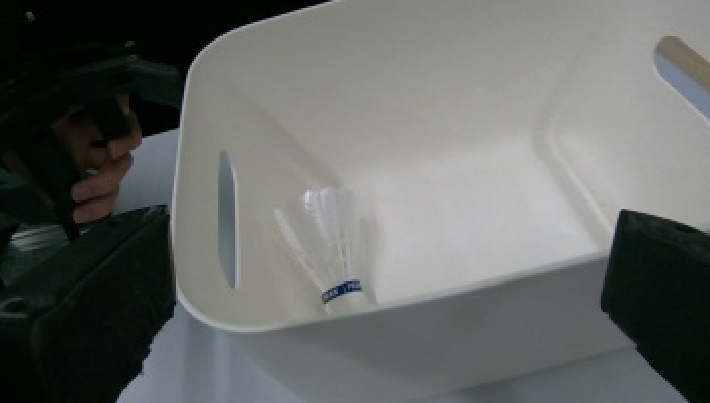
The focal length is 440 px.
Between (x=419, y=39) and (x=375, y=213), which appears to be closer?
(x=419, y=39)

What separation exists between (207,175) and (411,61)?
0.145 m

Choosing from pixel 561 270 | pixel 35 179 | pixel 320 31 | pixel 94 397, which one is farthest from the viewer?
pixel 35 179

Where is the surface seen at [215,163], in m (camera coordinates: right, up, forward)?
(-0.070, 0.019, 0.217)

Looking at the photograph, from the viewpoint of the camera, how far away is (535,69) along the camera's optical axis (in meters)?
0.301

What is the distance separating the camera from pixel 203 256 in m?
0.172

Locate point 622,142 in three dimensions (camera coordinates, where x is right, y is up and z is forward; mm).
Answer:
(177, 39, 293)

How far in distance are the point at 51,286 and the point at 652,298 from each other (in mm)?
93

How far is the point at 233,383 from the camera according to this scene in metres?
0.270

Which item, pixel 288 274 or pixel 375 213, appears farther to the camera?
pixel 375 213

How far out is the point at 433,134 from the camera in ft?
1.069

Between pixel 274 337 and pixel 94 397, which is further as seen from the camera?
pixel 274 337

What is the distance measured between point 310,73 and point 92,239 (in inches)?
8.05

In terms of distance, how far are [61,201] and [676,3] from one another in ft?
1.233

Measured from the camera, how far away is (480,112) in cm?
31.9

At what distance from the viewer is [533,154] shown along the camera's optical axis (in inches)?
13.31

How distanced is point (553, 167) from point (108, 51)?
0.310 meters

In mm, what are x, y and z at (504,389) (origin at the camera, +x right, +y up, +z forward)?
(82, -103, 246)

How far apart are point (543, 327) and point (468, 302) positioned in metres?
0.053

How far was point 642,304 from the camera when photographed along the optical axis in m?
0.077

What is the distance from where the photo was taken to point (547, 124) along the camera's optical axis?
33.6cm

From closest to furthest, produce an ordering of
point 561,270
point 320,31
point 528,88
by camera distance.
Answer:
point 561,270
point 320,31
point 528,88

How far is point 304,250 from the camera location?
0.285m
